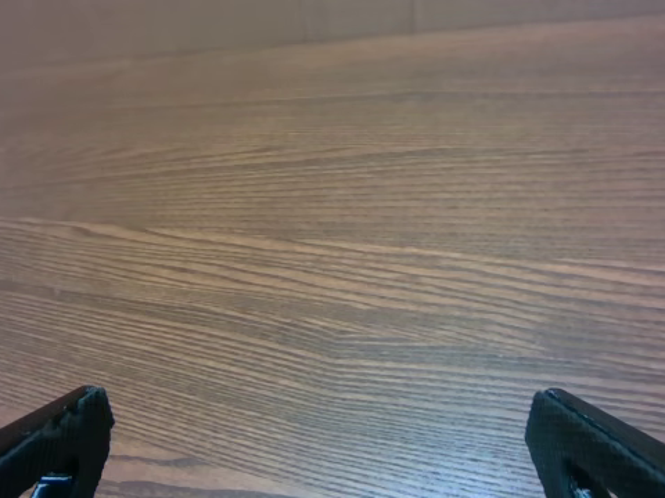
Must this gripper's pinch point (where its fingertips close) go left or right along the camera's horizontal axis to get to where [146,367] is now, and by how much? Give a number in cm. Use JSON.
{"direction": "left", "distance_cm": 11.4}

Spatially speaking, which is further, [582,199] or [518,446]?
[582,199]

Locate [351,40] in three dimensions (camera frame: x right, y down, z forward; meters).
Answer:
(0.024, -0.275, 0.590)

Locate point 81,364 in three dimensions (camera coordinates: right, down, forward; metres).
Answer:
(-0.166, 0.076, 0.290)

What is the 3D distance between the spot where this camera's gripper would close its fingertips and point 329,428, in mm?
151

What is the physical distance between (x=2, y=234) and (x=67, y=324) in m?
0.169

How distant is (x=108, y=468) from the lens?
237 mm

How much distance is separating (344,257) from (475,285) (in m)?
0.089

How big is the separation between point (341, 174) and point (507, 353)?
20.3 cm

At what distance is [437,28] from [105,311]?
50.0cm

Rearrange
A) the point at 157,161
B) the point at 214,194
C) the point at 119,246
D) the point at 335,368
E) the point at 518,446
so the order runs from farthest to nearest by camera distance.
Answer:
the point at 157,161 → the point at 214,194 → the point at 119,246 → the point at 335,368 → the point at 518,446

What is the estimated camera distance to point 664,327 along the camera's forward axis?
242 mm

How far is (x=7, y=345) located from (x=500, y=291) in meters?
0.340

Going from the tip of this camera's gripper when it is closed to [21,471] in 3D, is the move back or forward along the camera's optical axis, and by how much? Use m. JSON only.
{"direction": "back", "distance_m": 0.028}

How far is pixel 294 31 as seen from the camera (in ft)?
2.005

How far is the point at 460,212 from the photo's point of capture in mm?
329

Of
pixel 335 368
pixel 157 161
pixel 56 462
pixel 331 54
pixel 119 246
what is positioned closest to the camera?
pixel 56 462

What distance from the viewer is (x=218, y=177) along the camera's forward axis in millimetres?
415

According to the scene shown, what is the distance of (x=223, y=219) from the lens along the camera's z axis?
0.371m

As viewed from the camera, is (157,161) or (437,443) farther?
(157,161)

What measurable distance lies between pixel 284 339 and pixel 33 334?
0.190m

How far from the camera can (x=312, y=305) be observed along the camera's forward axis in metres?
0.292

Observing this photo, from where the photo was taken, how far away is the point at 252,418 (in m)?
0.244

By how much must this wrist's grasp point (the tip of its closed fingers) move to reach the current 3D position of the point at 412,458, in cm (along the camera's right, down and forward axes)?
(4.1, 6.6, 12.2)

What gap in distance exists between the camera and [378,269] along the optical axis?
1.000 feet

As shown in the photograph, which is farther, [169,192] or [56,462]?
[169,192]

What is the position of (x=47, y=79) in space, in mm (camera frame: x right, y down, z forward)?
(-463, -276, 710)
